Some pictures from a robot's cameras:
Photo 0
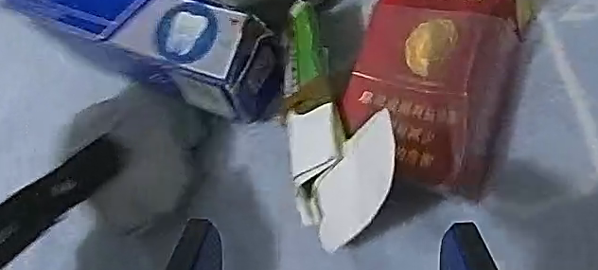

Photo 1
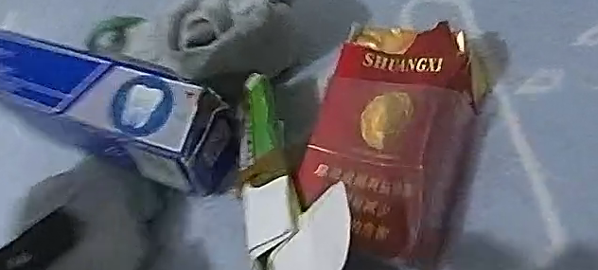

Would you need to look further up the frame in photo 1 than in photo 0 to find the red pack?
no
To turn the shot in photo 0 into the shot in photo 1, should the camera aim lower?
no
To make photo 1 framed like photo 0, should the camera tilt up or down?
down
